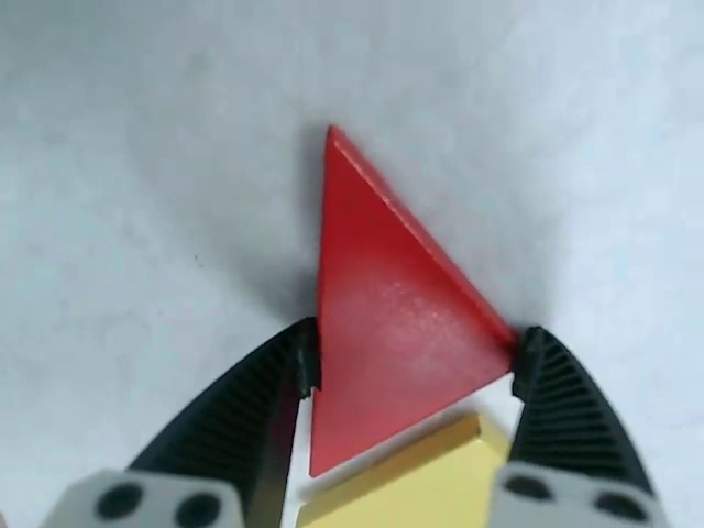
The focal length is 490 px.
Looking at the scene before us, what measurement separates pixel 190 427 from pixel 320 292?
42 millimetres

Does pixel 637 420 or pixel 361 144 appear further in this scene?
pixel 637 420

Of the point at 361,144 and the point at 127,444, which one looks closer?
the point at 361,144

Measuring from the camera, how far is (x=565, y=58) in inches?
3.48

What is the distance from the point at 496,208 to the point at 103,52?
3.34 inches

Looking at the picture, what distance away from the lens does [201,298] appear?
0.130 m

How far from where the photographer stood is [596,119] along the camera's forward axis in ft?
0.305

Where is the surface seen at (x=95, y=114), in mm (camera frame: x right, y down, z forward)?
(-57, -32, 106)

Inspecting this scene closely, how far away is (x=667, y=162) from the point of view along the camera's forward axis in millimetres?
96

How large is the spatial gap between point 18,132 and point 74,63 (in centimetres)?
2.4

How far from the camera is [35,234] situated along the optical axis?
12.5cm

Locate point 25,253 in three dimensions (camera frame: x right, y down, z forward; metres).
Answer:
(-0.087, -0.003, 0.128)

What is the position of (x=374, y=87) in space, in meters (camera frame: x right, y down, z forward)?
(0.002, -0.034, 0.095)

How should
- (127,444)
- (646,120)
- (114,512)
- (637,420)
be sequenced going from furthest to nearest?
(127,444)
(637,420)
(646,120)
(114,512)

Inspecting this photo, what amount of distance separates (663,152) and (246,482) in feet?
0.315

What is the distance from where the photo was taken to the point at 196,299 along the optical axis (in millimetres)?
130

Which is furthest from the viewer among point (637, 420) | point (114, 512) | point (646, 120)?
point (637, 420)

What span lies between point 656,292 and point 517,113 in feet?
0.172

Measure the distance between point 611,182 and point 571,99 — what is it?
19 mm

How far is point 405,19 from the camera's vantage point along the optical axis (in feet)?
0.289

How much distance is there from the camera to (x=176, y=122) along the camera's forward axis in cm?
10.5

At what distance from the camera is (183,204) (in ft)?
0.376
